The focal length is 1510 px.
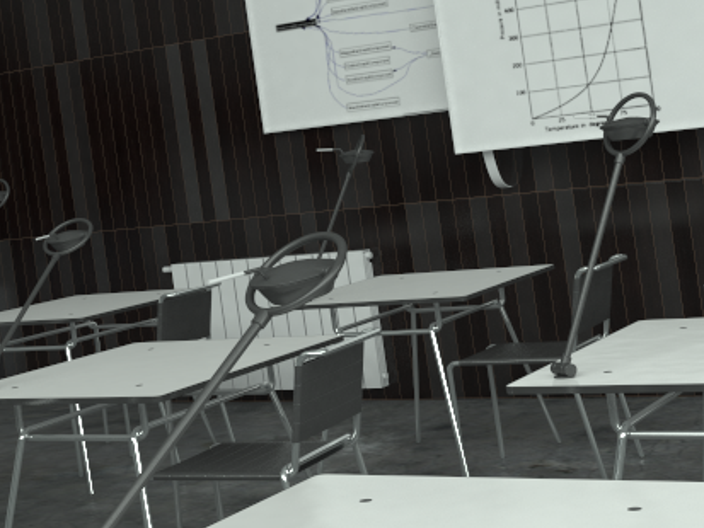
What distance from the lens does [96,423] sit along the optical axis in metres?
7.14

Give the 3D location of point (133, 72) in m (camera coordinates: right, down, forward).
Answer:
(-1.07, -0.95, 7.37)

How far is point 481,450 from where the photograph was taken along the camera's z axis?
18.6 ft

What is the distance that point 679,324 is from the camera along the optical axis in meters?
3.66

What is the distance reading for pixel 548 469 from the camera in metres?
5.27

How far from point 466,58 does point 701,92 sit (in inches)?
38.1

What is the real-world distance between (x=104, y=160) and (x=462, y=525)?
576 cm

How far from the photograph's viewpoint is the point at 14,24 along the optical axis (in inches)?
302

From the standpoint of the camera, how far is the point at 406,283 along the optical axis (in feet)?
17.9

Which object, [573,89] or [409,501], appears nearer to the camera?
[409,501]

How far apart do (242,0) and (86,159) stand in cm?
121

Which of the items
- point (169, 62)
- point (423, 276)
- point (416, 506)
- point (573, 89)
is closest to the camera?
point (416, 506)

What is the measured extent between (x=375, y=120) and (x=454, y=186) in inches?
18.6

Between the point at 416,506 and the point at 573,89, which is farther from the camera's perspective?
the point at 573,89

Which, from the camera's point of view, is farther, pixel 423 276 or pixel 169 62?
pixel 169 62

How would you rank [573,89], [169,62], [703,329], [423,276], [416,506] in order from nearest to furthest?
[416,506] < [703,329] < [423,276] < [573,89] < [169,62]

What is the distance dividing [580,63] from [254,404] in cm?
229

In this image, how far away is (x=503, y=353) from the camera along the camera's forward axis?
5.22 m

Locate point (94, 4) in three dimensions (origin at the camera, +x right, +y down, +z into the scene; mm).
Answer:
(-1285, -1301, 7430)

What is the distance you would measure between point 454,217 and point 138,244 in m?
1.70

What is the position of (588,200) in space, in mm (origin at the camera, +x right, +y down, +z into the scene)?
(975, -270, 6417)

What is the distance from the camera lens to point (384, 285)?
5.48 metres

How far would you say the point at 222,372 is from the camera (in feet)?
5.90
